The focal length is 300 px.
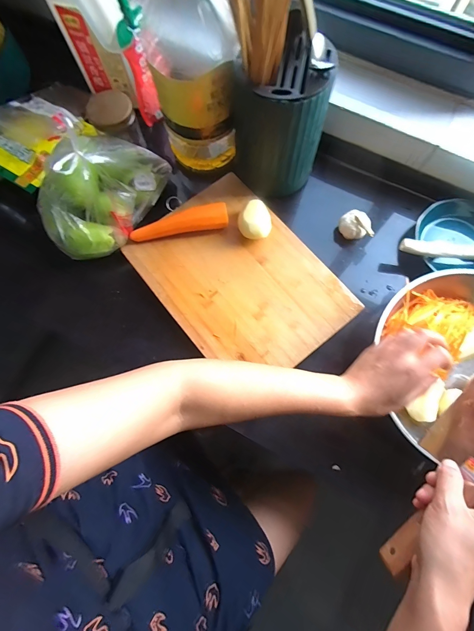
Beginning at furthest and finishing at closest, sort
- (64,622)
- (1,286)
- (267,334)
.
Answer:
(1,286)
(267,334)
(64,622)

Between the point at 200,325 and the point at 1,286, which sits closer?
the point at 200,325

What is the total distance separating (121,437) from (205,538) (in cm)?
39.1

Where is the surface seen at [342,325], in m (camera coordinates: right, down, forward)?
(0.183, 0.017, 0.524)

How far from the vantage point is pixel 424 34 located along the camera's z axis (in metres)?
0.511

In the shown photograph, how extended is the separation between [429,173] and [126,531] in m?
0.783

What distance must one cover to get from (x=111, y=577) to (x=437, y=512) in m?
0.353

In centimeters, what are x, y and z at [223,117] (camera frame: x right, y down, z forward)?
(-2.4, -34.9, 53.3)

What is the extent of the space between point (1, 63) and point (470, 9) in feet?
2.909

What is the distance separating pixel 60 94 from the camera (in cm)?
65.5

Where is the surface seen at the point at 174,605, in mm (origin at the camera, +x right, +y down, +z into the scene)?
(-78, 365, 380)

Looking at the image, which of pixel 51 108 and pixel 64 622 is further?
pixel 51 108

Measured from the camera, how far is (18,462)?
16.6 cm

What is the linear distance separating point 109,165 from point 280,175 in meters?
0.294

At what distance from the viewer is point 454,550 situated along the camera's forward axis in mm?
254

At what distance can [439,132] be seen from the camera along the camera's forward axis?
1.786 ft

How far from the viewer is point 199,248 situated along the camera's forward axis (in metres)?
0.555

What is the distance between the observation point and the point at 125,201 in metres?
0.510

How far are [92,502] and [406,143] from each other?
77.6 cm

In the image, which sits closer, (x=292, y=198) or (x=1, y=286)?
(x=292, y=198)

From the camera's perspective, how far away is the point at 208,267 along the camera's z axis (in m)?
0.547

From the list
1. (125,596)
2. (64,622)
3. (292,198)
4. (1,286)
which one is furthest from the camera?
(1,286)

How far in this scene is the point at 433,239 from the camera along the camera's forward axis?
574 millimetres
